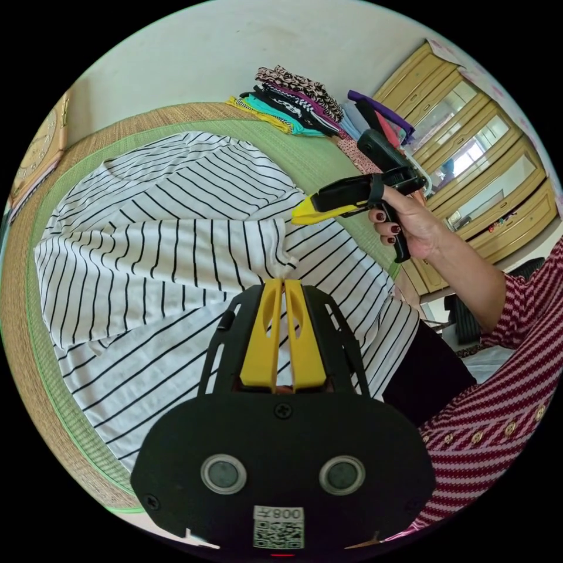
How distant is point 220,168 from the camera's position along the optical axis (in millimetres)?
274

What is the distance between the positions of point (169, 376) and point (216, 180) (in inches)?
12.64

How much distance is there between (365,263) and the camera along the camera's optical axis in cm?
31.2

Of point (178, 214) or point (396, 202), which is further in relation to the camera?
point (178, 214)

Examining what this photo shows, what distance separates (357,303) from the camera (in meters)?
0.265

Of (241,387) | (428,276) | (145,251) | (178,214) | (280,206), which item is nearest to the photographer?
(241,387)

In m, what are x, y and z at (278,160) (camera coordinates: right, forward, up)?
(-0.015, 0.376, 0.346)

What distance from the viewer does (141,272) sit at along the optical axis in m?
0.162

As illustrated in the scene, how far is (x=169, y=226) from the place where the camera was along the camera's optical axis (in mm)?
197

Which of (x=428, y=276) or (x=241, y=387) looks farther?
(x=428, y=276)

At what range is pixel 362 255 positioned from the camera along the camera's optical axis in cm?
31.7

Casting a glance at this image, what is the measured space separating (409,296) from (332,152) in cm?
166.0

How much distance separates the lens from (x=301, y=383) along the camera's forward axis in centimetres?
6.1

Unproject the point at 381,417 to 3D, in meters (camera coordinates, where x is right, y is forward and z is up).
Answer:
(0.035, 0.042, -0.047)

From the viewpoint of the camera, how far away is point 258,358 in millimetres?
70

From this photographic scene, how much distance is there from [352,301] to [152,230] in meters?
0.334

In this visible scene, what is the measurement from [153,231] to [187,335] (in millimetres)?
158

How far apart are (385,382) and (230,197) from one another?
41.8 cm

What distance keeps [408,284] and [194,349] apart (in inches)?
82.00

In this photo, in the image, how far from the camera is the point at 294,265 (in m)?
0.254

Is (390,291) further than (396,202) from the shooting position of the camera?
Yes

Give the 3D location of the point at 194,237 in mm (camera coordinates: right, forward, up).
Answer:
(-126, 207, 69)

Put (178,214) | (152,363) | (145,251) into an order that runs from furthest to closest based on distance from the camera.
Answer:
(178,214) → (145,251) → (152,363)
